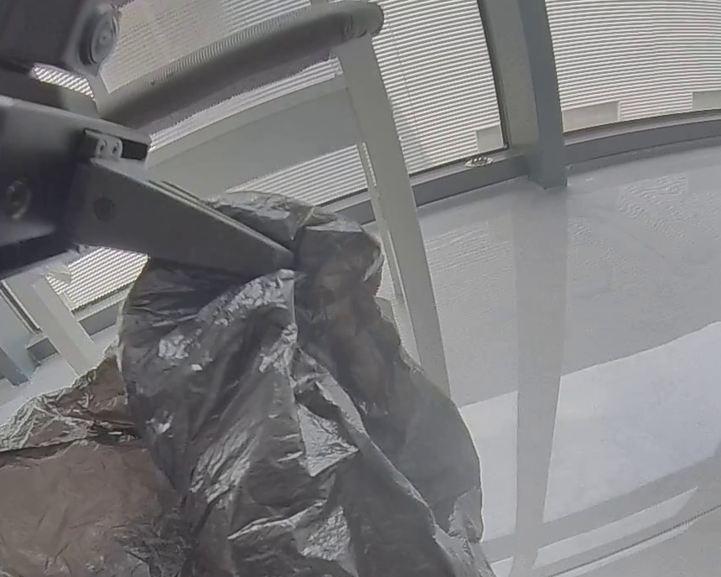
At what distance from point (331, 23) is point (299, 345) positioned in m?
0.224

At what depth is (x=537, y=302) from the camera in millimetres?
694

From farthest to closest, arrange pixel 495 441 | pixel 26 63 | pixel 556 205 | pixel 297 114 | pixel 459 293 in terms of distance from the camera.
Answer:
pixel 556 205 → pixel 459 293 → pixel 495 441 → pixel 297 114 → pixel 26 63

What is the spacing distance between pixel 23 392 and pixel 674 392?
4.493ft

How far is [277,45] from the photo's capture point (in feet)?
0.866

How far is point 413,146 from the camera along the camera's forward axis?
112.9cm

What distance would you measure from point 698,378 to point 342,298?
1.853 ft

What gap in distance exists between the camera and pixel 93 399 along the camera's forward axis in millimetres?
150

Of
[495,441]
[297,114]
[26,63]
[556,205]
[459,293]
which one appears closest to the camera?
[26,63]

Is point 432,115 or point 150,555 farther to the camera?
point 432,115

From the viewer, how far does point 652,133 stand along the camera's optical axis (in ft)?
3.624

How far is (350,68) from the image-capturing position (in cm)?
29.1

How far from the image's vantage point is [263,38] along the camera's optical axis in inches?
10.39

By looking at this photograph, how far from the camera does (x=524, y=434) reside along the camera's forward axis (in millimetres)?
484

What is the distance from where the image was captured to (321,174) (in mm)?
1077

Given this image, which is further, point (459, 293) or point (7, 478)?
point (459, 293)

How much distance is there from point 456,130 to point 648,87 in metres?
0.610

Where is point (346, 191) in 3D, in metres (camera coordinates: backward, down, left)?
(-1.104, -0.240, 0.032)

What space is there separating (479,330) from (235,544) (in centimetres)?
62.0

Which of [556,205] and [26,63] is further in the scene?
[556,205]

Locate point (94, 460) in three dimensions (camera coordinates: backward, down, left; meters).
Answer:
(-0.134, 0.060, 0.100)

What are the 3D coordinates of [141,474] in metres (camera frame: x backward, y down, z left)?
(-0.135, 0.065, 0.081)

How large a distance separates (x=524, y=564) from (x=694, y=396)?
1.026 ft
